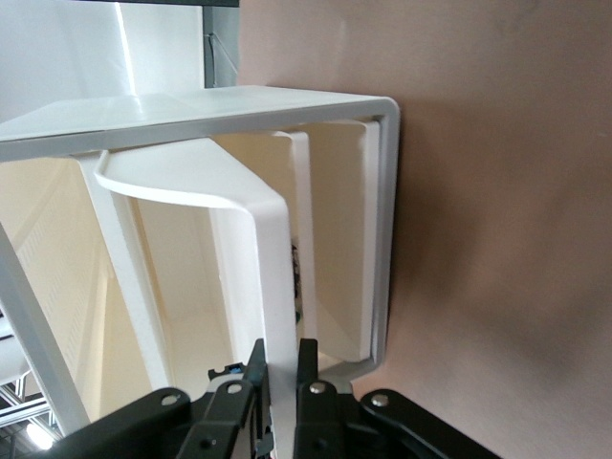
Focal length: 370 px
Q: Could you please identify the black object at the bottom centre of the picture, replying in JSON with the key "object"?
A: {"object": "robotic gripper"}
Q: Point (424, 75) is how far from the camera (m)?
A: approximately 0.269 meters
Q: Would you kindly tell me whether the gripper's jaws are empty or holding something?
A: Holding something
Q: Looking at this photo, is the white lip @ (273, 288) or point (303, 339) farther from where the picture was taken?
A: point (303, 339)
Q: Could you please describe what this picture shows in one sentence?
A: A black robotic gripper is holding the edge of a white plastic panel or bin in a white, grey-edged unit with cream-coloured insides, beside a plain brownish surface.
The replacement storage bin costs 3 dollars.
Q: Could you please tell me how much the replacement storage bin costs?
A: The replacement storage bin costs 3 dollars.
